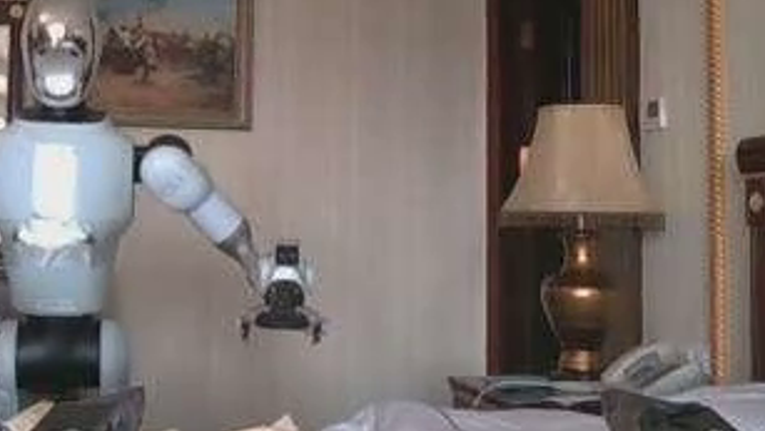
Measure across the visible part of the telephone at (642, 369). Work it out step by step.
True span ~ 22.9 cm
Edges: (606, 369), (708, 369)
Span in the image = 708 - 606 = 102 px
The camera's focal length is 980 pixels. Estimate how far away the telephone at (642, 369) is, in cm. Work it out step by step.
Depth = focal length * true span / span in the image = 980 * 22.9 / 102 = 220.0 cm
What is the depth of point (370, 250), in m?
3.850
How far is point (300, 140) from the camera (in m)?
3.821
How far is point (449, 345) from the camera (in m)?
3.877
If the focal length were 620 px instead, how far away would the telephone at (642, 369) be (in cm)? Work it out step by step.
Depth = focal length * true span / span in the image = 620 * 22.9 / 102 = 139.2 cm
